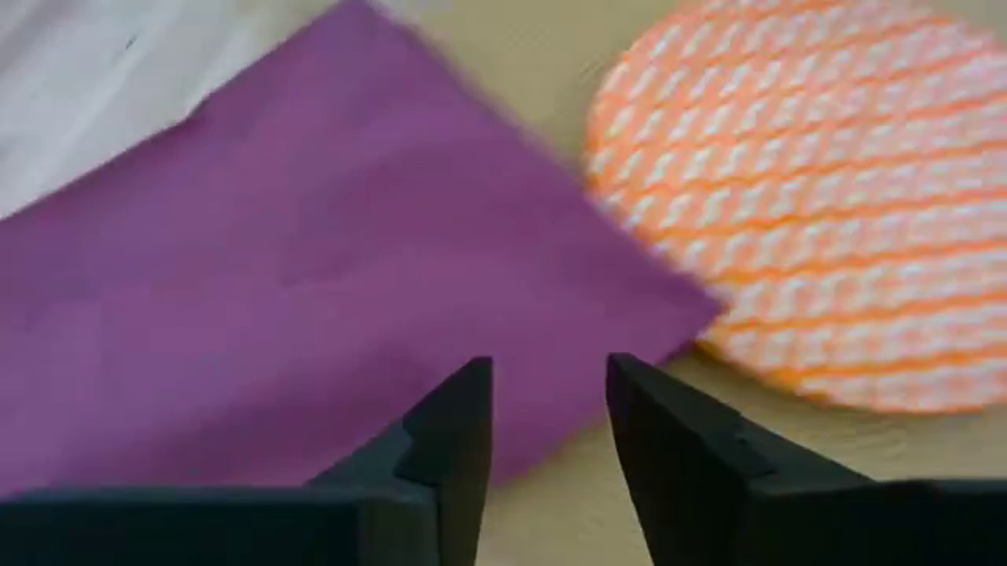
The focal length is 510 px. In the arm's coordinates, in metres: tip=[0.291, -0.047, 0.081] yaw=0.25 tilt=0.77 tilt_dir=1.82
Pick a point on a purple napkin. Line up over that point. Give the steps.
Purple napkin: pixel (334, 241)
Going straight down, the gripper lands at: (536, 432)
Offset right in the image ≈ -0.085 m
Offset up in the image ≈ 0.080 m
Image right, in the arm's axes = (cos(yaw), sin(yaw)) = (cos(0.25), sin(0.25)) = (0.969, 0.247)
Image up, in the arm's axes = (-sin(yaw), cos(yaw)) = (-0.247, 0.969)
Move = offset right × image right + offset up × image up = -0.085 × (0.969, 0.247) + 0.080 × (-0.247, 0.969) = (-0.102, 0.057) m
Target = tip + move = (0.291, -0.047) + (-0.102, 0.057) = (0.189, 0.010) m
Distance to move = √((-0.102)² + 0.057²) = 0.117 m
Already lined up (within 0.02 m)? 0.117 ≥ 0.02, so no
